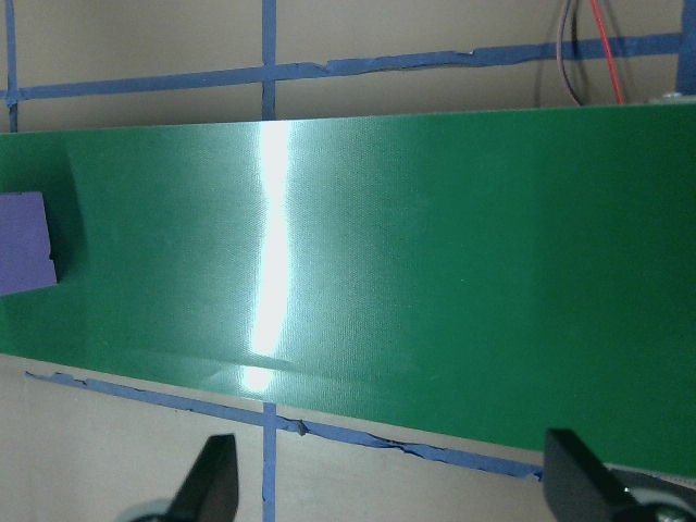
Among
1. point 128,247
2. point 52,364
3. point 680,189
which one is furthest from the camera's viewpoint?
point 52,364

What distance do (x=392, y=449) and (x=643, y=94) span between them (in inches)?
9.94

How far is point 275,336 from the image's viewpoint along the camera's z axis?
0.272 metres

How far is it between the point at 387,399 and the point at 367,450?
0.337 ft

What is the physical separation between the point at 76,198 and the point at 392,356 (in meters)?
0.217

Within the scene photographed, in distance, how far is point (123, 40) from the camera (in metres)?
0.366

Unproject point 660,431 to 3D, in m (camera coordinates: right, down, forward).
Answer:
(0.129, 0.071, 0.209)

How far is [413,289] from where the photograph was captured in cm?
24.2

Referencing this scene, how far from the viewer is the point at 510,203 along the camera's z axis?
8.70 inches

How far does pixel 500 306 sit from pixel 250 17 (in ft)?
0.801

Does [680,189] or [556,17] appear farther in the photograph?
[556,17]

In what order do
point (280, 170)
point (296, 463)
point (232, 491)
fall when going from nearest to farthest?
1. point (232, 491)
2. point (280, 170)
3. point (296, 463)

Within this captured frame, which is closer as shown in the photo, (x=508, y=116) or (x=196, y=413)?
(x=508, y=116)

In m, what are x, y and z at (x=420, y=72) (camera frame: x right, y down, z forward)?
(0.040, -0.109, 0.293)

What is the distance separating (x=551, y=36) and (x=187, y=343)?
26.3cm

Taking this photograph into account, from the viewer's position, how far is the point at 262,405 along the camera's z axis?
1.187 feet

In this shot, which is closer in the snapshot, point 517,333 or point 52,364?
point 517,333

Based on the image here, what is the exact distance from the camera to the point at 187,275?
28.9 centimetres

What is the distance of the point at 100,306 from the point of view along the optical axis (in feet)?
1.029

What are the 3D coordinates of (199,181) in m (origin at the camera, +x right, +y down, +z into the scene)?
(-0.084, -0.044, 0.278)

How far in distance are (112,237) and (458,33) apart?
0.236m

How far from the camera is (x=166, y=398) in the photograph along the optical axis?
394 mm

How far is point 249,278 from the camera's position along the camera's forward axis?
27.5 centimetres
